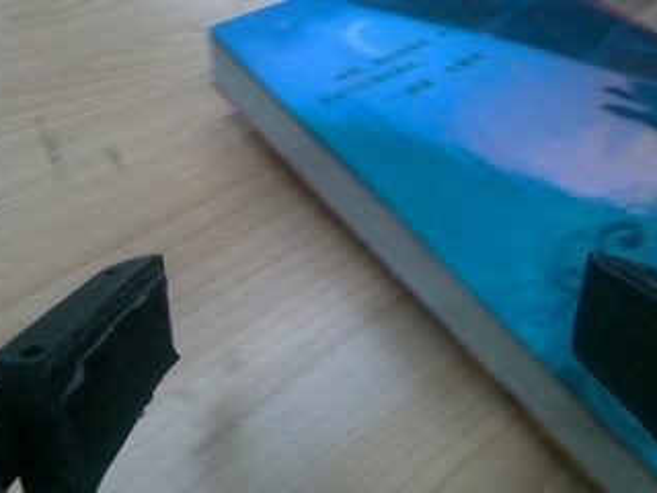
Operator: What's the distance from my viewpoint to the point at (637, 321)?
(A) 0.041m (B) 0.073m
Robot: (B)
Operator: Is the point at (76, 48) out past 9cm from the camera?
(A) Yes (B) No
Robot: (A)
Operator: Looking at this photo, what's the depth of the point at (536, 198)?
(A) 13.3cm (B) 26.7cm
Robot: (A)
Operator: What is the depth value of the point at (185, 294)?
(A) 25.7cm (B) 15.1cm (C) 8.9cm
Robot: (B)
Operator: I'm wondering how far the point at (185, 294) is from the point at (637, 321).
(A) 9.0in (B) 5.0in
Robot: (B)
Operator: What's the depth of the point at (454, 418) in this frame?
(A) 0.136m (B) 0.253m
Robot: (A)
